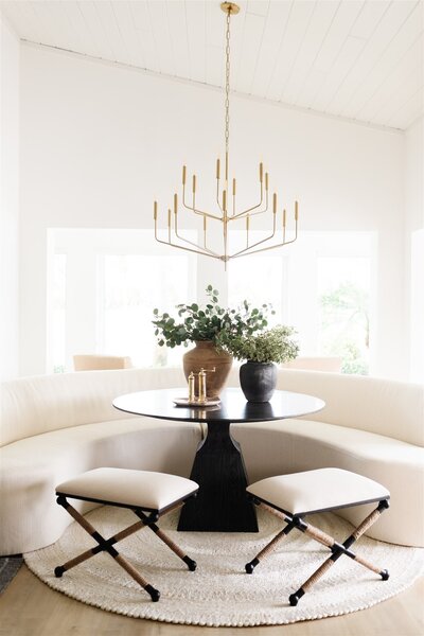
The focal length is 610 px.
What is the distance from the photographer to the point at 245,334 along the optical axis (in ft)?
10.6

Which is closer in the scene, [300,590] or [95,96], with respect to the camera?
[300,590]

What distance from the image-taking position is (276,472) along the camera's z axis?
3.72 m

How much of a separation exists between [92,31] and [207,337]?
3.02m

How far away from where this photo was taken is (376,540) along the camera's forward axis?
9.69 feet

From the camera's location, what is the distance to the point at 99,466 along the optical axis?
3434 mm

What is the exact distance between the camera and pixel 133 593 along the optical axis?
2.42 meters

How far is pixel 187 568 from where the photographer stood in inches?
104

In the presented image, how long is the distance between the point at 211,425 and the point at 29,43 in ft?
13.2

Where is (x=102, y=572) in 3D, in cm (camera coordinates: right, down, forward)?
(-47, 109, 259)

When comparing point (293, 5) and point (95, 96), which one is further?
point (95, 96)

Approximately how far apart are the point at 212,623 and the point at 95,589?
0.52 meters

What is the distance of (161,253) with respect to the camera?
22.2ft

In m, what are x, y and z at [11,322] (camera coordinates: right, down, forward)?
(-1.72, 0.04, 5.20)

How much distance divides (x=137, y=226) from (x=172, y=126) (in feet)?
3.11

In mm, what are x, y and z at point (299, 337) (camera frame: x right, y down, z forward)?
(1006, 226, 6973)

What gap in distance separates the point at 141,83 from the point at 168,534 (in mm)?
4006

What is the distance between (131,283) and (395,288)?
117 inches

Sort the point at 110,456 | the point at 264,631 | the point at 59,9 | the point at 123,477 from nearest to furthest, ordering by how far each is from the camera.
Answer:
the point at 264,631 → the point at 123,477 → the point at 110,456 → the point at 59,9

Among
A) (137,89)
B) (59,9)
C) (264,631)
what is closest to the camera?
(264,631)

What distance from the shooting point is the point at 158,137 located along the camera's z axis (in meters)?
5.41

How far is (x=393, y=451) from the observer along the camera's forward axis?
10.4ft
